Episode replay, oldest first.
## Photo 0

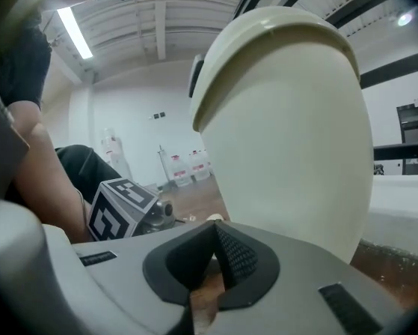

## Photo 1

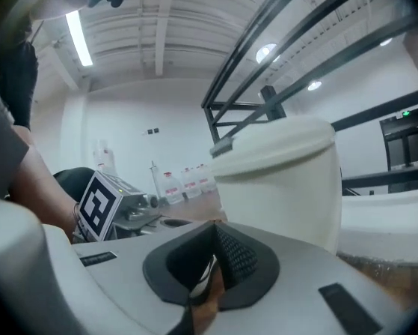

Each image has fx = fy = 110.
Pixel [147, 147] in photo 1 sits 7.0 feet from the camera.
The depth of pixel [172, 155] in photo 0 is 7.2 feet.
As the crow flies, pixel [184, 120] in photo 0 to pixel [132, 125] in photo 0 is 3.7 feet.
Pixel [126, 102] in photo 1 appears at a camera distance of 6.7 feet.
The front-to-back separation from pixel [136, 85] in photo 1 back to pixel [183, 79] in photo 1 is 1.3 feet.
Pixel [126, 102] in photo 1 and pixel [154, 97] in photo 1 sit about 2.2 feet from each other.
